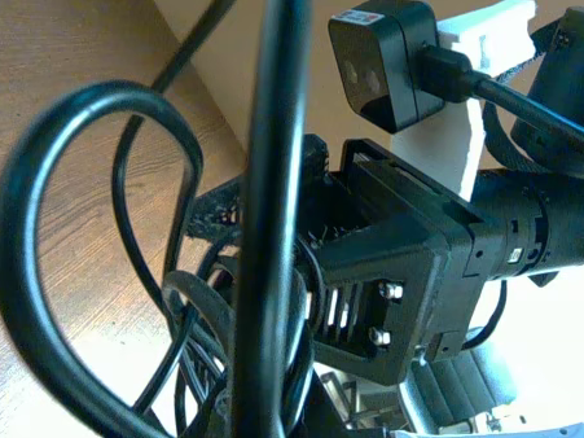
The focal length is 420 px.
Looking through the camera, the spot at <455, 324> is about 162 millimetres away.
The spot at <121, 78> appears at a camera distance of 577 millimetres.
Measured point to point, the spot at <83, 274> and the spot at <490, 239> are 357 millimetres apart.
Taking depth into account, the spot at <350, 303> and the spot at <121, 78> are 546 millimetres apart.
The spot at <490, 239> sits 148 millimetres from the camera.
